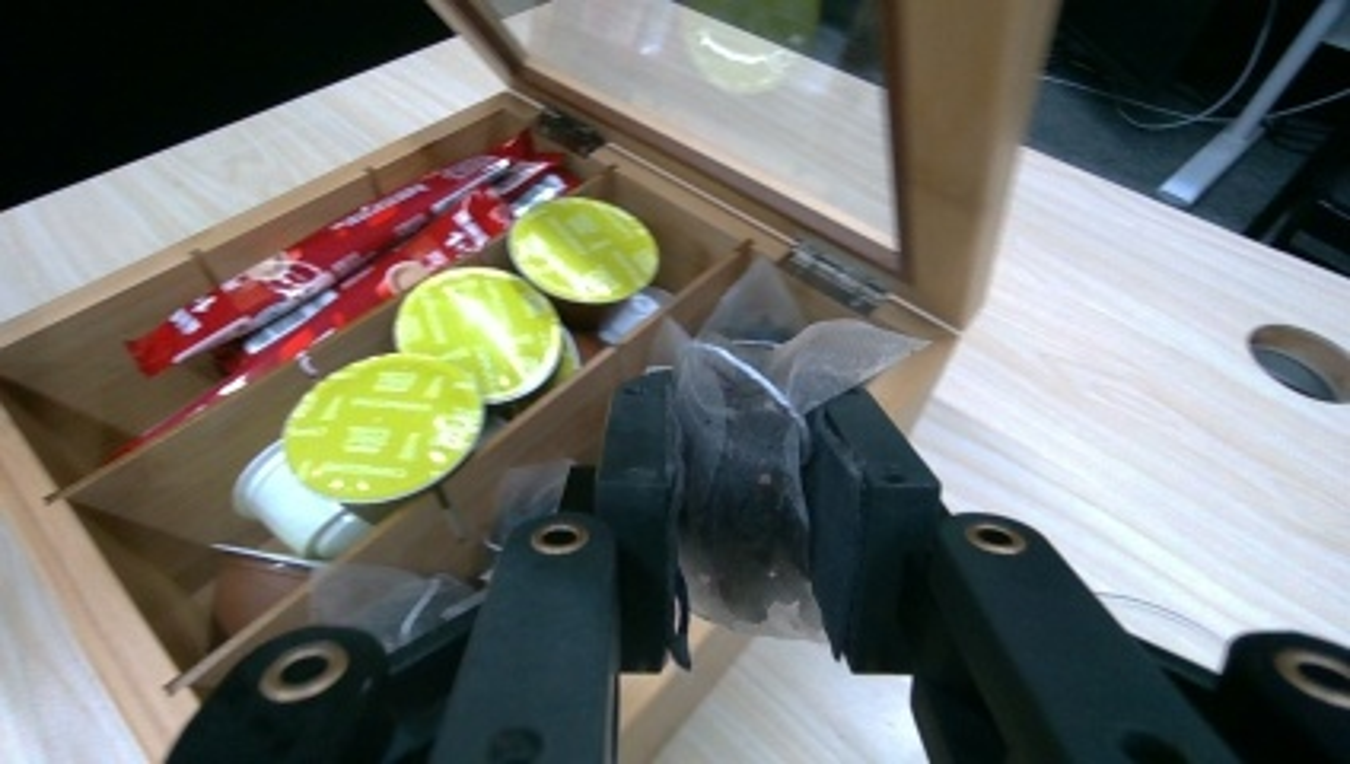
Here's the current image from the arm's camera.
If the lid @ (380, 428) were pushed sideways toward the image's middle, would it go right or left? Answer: right
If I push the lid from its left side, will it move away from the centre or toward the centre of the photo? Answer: toward the centre
